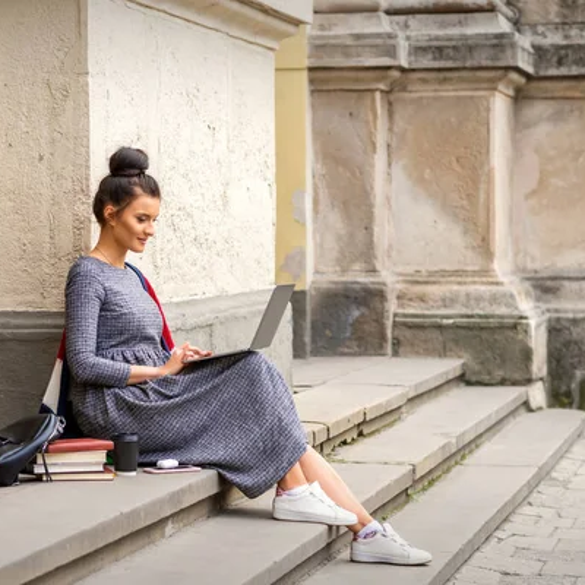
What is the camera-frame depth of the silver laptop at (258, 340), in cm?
801.0
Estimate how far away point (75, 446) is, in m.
7.67
